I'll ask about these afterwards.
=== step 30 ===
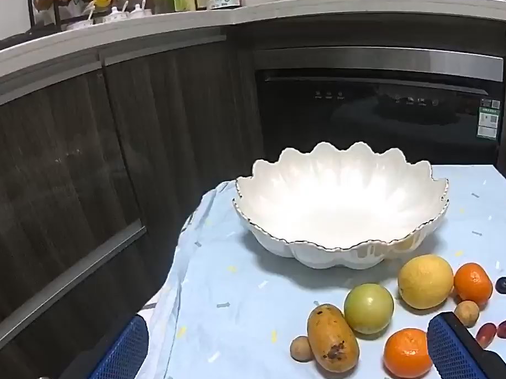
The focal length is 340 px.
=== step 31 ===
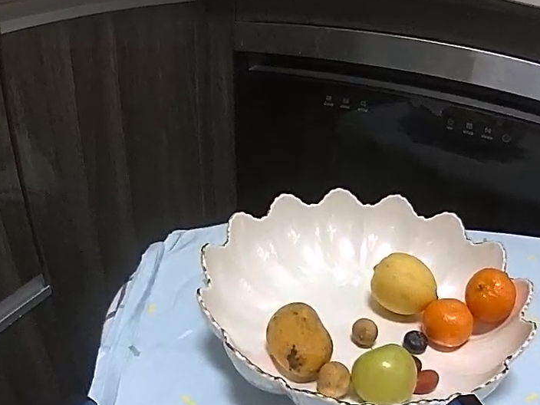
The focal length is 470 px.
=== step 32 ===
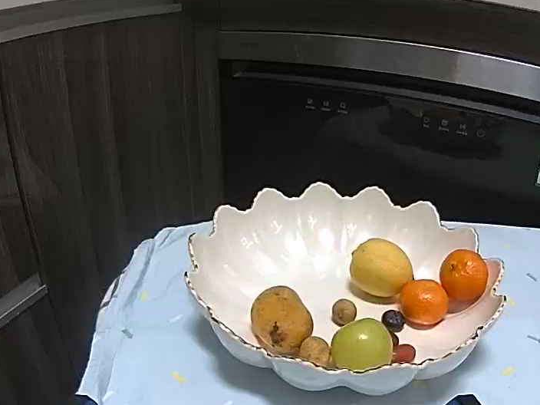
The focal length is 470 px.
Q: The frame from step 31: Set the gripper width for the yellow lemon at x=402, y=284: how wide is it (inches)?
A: 2.2
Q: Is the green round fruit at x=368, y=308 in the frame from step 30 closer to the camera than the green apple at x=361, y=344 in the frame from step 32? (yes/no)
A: Yes
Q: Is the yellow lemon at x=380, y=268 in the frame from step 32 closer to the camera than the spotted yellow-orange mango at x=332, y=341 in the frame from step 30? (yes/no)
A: No
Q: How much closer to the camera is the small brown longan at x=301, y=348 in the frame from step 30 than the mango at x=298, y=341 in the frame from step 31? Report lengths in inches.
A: 2.4
